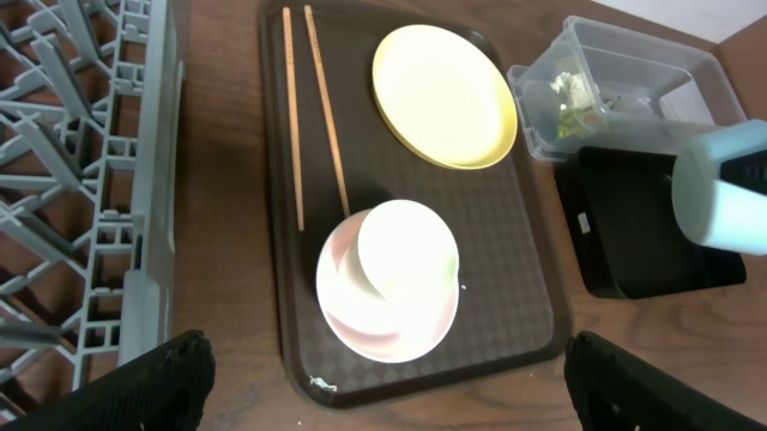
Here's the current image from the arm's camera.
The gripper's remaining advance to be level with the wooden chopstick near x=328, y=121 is 12 in.
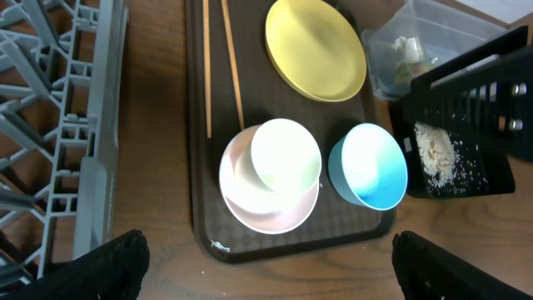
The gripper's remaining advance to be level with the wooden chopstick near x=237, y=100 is 11 in.
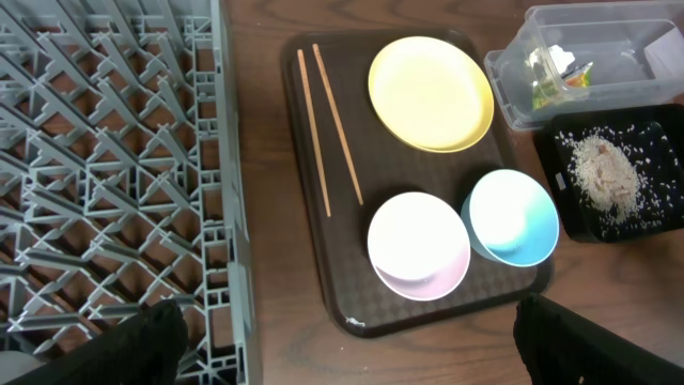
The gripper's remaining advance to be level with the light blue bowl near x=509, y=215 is 13 in.
